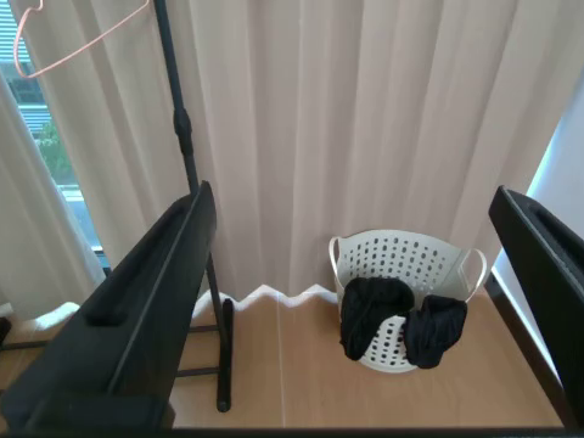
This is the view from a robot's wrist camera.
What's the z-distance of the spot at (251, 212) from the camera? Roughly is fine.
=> ~126 cm
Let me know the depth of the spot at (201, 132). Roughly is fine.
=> ~104 cm
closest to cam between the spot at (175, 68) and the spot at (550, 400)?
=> the spot at (175, 68)
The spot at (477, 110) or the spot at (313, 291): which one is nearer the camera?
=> the spot at (477, 110)
